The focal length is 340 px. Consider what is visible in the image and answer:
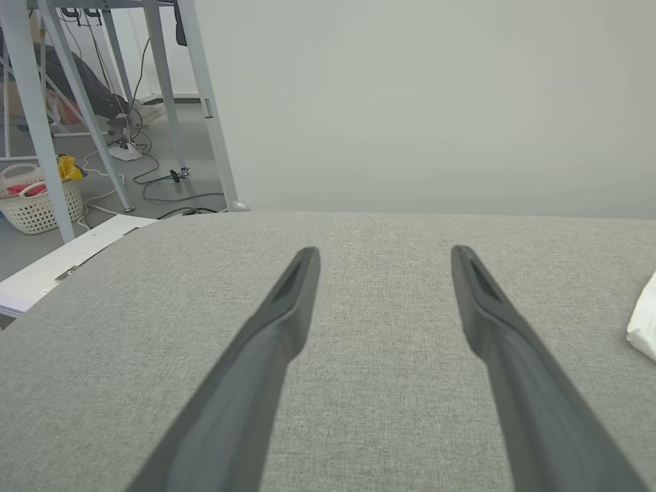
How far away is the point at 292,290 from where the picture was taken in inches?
3.48

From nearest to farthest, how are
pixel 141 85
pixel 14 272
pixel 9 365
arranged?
pixel 9 365, pixel 14 272, pixel 141 85

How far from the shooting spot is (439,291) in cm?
28.4

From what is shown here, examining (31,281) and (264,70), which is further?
(31,281)

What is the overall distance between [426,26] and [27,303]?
32.70 inches

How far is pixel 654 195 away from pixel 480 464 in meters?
0.669

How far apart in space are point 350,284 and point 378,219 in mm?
136

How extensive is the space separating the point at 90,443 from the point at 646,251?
502 mm

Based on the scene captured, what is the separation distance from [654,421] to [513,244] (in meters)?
0.198

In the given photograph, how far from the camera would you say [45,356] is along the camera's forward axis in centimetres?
28.1

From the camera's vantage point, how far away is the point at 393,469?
18.0 cm

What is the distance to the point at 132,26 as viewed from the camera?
7.713ft

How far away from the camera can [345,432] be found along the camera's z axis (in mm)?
199

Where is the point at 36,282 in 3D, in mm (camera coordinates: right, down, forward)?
(-554, 69, 689)

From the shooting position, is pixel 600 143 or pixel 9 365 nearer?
pixel 9 365

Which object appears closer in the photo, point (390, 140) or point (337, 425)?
point (337, 425)

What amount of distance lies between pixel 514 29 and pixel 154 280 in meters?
0.584

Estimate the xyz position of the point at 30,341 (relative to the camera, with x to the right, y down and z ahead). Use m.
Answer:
(-0.247, 0.079, 0.301)

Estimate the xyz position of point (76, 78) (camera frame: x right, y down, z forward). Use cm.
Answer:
(-78.7, -52.9, 110.0)

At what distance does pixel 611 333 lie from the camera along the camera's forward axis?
228 millimetres

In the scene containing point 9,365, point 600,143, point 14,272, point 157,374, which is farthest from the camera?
point 14,272

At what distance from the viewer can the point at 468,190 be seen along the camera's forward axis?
0.614 meters

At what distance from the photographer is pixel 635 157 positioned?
506mm
